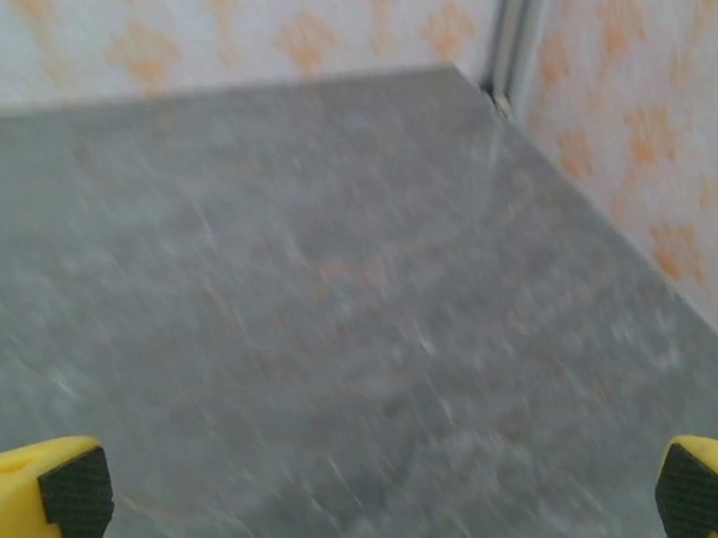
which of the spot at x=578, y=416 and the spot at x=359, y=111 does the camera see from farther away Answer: the spot at x=359, y=111
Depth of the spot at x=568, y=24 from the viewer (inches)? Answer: 18.8 inches
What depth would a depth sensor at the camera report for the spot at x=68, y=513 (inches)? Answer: 3.4 inches
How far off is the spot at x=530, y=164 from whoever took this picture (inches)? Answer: 17.3 inches
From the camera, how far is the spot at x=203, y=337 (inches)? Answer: 12.1 inches
